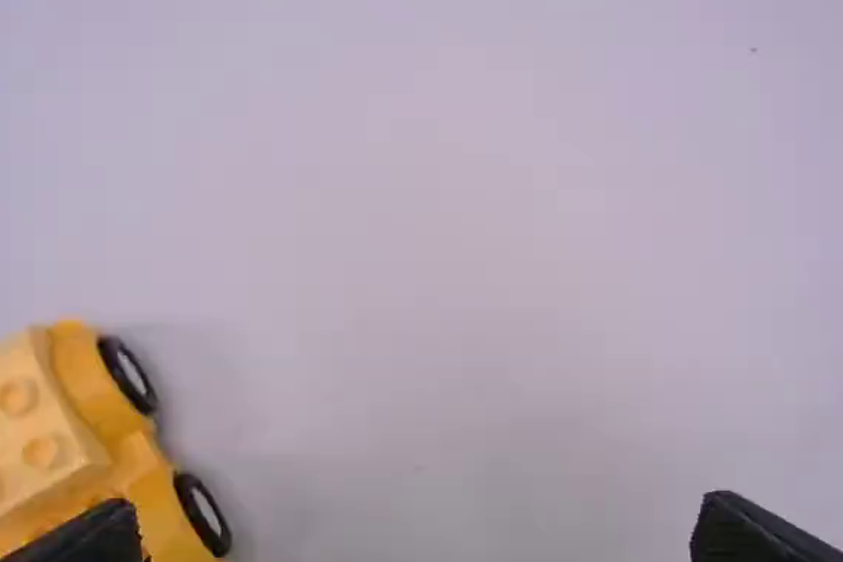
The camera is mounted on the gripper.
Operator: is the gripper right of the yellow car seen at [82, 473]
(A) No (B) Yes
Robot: (B)
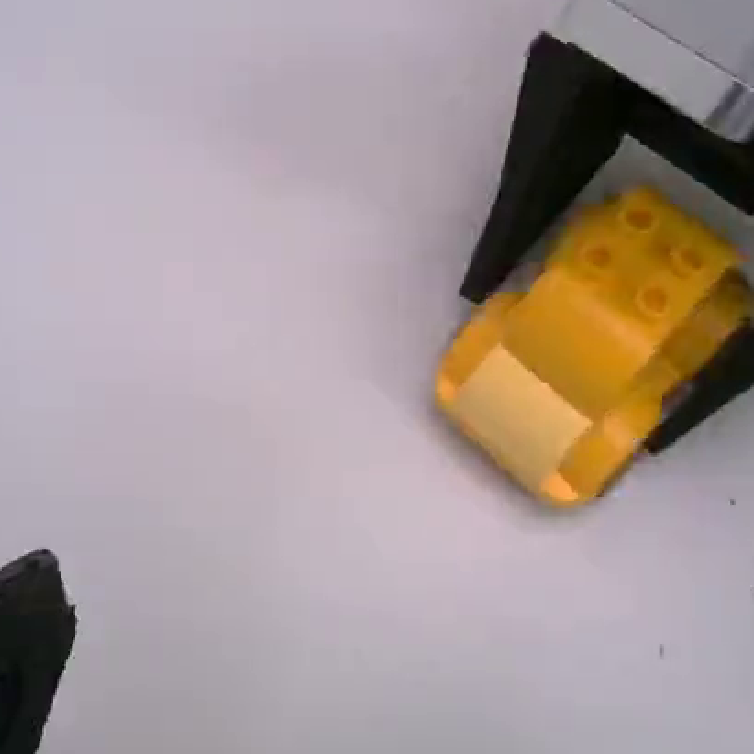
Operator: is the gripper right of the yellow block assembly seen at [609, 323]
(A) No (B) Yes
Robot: (A)
